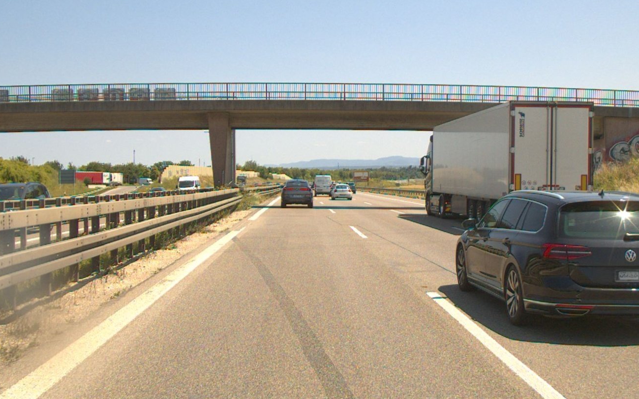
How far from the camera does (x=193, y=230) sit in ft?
81.4

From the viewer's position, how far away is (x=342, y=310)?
32.5 ft

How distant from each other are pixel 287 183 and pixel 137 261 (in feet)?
107

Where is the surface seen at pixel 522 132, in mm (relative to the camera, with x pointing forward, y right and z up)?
(23019, 5884, 1860)

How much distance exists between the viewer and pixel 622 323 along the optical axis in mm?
6438

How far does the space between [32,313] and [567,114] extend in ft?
58.4

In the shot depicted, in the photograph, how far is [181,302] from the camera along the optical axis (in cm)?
1038

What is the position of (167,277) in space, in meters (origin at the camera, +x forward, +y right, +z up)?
(13.36, -2.54, -1.24)

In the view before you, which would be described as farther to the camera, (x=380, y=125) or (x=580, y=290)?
(x=380, y=125)

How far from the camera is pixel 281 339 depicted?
8135mm

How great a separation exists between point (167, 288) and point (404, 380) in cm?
614

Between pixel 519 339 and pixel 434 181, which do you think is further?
pixel 434 181

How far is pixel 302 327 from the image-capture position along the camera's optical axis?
8.76 metres

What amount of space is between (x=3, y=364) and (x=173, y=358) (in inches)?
57.6

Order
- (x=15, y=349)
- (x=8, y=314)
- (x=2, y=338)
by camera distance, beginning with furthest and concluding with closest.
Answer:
(x=8, y=314) → (x=2, y=338) → (x=15, y=349)

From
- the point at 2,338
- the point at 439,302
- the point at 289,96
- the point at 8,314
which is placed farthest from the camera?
the point at 289,96

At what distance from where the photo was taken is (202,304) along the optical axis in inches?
403

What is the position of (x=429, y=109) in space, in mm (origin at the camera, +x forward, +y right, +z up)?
(48617, 6744, 5282)

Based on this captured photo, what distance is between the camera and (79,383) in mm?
6275

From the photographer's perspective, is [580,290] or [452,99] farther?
[452,99]

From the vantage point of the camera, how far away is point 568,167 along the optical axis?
23.3 m

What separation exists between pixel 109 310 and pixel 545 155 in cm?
1652

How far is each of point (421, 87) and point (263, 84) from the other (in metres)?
9.74
